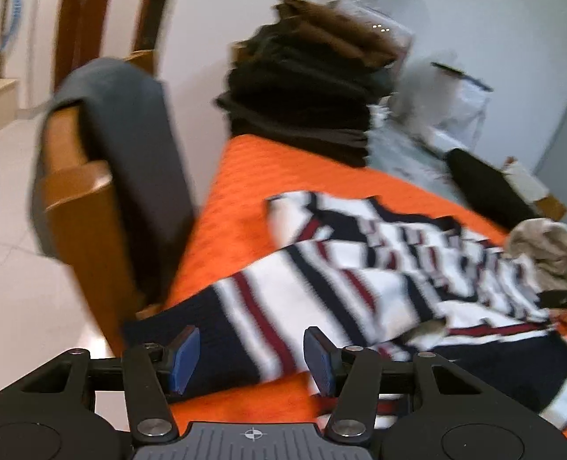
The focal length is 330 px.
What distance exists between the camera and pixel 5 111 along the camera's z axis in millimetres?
1667

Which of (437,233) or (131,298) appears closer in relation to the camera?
(131,298)

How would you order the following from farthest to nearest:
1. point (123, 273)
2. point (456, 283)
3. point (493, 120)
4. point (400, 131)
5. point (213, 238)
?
point (493, 120) > point (400, 131) > point (456, 283) > point (213, 238) > point (123, 273)

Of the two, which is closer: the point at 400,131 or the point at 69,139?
the point at 69,139

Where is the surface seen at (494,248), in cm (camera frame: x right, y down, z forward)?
(37.9, 2.7, 50.4)

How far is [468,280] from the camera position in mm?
389

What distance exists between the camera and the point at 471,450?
4.7 cm

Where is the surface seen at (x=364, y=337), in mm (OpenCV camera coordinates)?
(62, 79, 232)

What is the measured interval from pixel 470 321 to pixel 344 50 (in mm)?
431

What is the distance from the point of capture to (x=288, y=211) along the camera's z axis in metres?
0.319

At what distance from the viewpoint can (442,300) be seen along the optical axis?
0.347m

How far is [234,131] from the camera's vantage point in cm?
55.2

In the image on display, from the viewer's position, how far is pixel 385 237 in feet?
1.297

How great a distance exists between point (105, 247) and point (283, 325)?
12.9 centimetres

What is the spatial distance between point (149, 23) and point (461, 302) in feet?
11.085

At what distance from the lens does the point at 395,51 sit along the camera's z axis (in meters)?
0.470

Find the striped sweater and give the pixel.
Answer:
(368, 272)

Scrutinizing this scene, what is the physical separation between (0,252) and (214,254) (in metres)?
1.292
